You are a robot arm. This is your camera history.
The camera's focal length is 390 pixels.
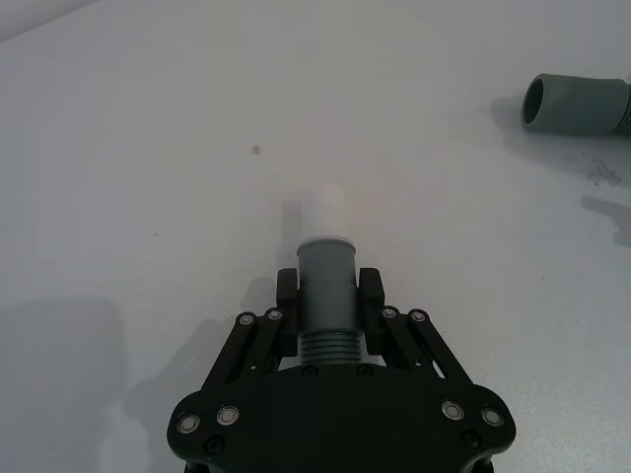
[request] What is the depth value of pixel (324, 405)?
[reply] Somewhere near 9.8 centimeters.
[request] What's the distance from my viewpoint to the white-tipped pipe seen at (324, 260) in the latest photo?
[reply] Its depth is about 16.4 centimeters.
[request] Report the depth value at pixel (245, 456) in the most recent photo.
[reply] Roughly 8.6 centimeters from the viewpoint.
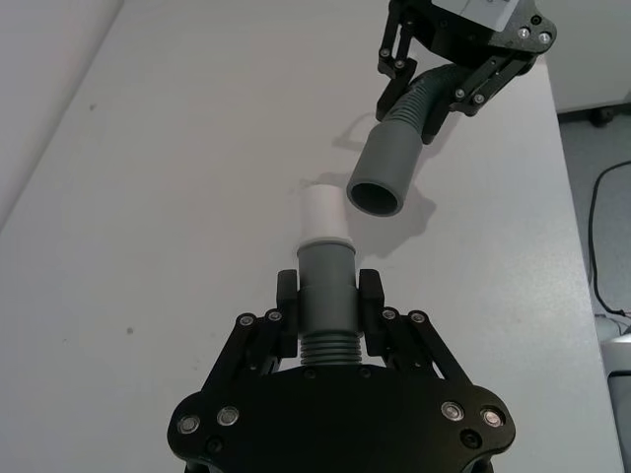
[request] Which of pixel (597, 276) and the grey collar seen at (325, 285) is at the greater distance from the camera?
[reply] Pixel (597, 276), I'd say.
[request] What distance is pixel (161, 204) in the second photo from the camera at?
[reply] Around 35.3 centimeters.
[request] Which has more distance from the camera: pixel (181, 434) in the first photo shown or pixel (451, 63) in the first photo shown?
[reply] Pixel (451, 63) in the first photo shown is more distant.
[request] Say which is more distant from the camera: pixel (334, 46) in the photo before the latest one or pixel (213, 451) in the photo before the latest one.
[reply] Pixel (334, 46) in the photo before the latest one, by depth.
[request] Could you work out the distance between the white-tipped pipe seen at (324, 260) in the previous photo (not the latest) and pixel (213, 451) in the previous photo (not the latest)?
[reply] approx 8.8 centimeters
